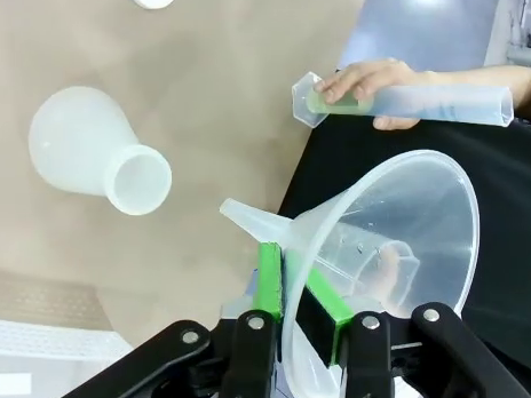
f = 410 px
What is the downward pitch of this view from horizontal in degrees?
about 45 deg

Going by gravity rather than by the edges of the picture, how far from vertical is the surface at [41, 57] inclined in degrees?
about 90 deg

